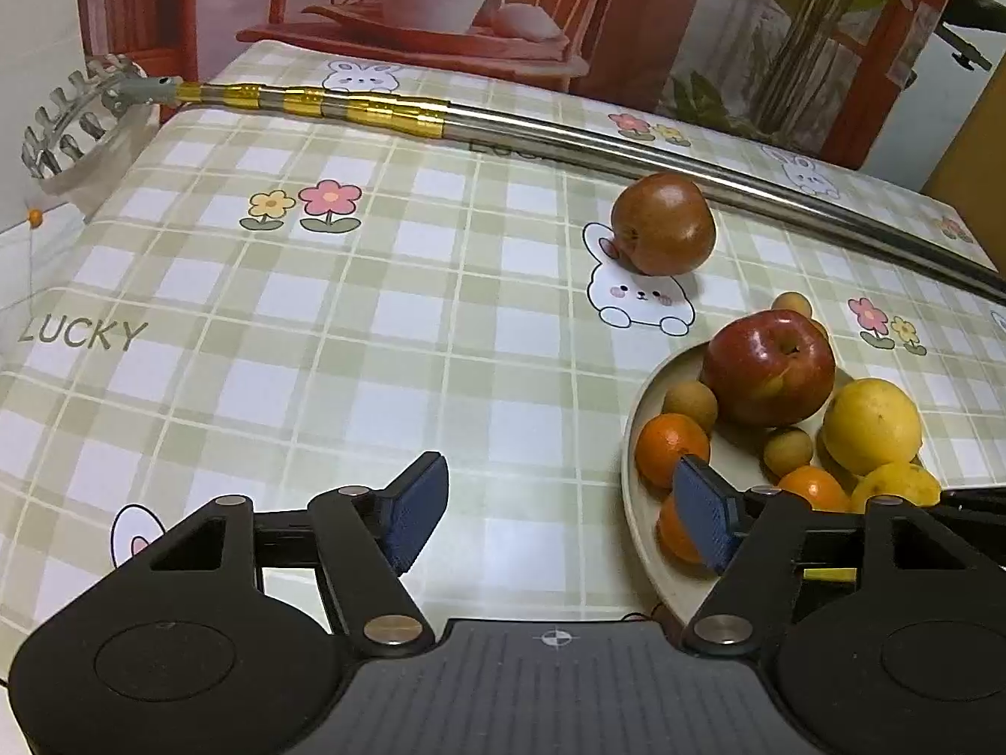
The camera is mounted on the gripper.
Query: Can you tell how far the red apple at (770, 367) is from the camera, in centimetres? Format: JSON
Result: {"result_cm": 25.6}
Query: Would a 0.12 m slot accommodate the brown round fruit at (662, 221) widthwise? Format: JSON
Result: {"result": true}
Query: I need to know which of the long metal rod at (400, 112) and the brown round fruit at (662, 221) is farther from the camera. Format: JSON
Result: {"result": "long metal rod"}
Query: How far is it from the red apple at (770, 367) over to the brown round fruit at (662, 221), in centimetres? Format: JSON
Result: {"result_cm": 11.9}
